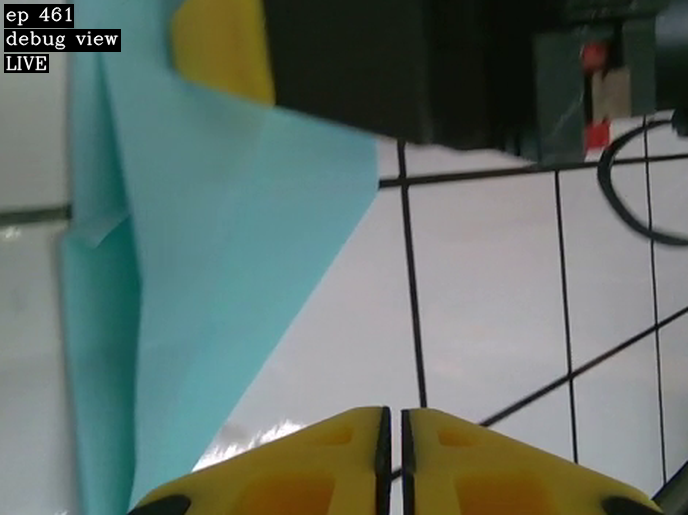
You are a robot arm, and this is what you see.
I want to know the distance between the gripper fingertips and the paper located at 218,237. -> Around 0.084 m to the paper located at 218,237.
